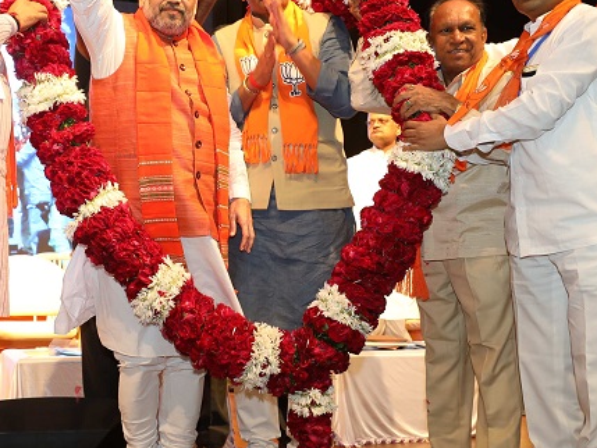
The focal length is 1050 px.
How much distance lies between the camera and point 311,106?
168 inches

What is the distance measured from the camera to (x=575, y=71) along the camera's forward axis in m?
3.25

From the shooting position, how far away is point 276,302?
13.6 ft

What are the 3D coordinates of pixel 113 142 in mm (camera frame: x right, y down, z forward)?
(-701, -308, 3914)

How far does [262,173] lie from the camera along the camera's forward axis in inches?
166

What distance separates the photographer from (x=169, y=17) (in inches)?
155

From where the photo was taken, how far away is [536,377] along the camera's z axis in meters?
3.44

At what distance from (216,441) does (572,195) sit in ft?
7.37

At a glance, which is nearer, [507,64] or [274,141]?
[507,64]

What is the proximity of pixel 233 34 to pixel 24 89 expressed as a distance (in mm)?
1042

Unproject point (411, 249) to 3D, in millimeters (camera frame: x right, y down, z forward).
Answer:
(397, 89, 3810)

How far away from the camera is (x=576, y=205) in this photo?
3.27 m

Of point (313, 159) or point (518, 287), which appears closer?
point (518, 287)

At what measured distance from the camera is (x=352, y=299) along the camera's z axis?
12.4 feet

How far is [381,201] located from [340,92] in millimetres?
611

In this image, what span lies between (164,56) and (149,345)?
3.56 ft

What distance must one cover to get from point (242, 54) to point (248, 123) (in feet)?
1.01

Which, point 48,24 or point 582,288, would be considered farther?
point 48,24

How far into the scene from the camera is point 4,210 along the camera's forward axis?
335cm

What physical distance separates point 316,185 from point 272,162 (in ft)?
0.66

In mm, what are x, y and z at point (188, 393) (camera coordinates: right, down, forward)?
(-405, 616, 3849)
